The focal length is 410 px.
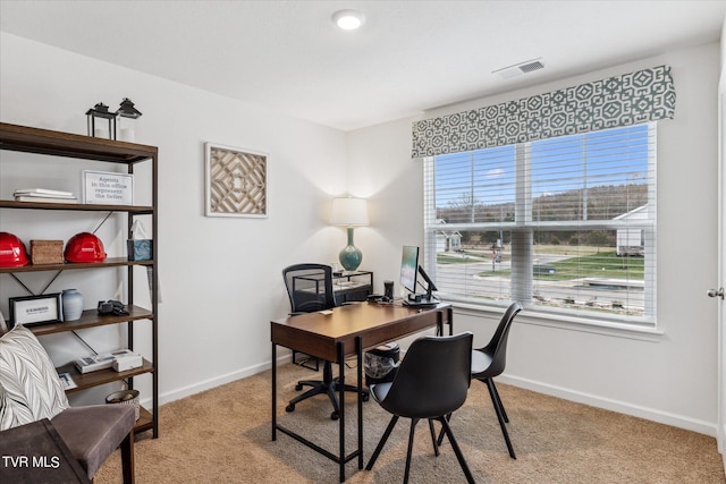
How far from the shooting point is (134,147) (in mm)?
2439

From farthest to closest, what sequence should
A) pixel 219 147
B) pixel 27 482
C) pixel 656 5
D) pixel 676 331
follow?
1. pixel 219 147
2. pixel 676 331
3. pixel 656 5
4. pixel 27 482

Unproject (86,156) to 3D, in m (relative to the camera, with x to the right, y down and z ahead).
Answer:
(-1.76, -0.54, 2.61)

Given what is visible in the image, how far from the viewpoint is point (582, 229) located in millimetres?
3055

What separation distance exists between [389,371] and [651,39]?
9.24ft

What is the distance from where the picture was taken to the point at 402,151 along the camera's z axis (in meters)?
4.13

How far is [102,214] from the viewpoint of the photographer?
2752 mm

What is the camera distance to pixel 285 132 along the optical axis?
394 cm

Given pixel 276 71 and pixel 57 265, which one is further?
pixel 276 71

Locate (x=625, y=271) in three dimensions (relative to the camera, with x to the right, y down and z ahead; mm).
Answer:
(1854, 208, 2887)

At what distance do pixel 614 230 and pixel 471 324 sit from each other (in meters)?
1.37

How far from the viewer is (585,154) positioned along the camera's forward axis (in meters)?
3.03

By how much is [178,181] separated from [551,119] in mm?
2889

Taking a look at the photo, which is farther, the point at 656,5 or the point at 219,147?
the point at 219,147

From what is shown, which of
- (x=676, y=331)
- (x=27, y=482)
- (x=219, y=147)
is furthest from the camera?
(x=219, y=147)

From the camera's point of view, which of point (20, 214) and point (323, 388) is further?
point (323, 388)

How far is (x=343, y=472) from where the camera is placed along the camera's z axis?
2.10 metres

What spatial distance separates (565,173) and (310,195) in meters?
2.36

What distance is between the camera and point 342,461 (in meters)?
2.10

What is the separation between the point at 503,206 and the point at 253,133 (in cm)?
228

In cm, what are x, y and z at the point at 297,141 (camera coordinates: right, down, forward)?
(-65, -100, 407)

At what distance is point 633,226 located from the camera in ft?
9.27

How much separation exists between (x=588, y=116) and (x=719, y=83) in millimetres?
717
